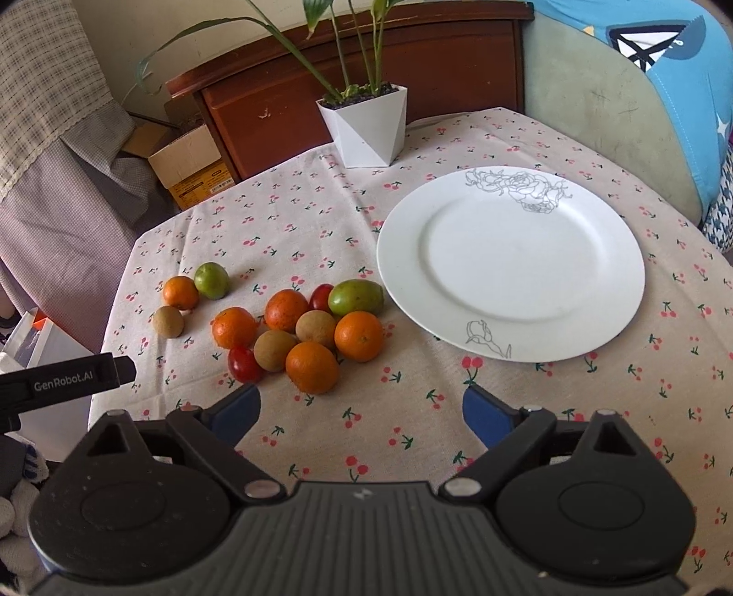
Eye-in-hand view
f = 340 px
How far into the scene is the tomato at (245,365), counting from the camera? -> Approx. 208mm
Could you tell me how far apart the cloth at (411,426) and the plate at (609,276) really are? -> Approx. 168mm
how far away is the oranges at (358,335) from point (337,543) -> Approx. 152mm
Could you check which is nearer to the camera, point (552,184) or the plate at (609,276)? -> The plate at (609,276)
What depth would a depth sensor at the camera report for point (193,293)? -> Approx. 266mm
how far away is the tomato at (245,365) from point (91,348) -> Approx. 518mm
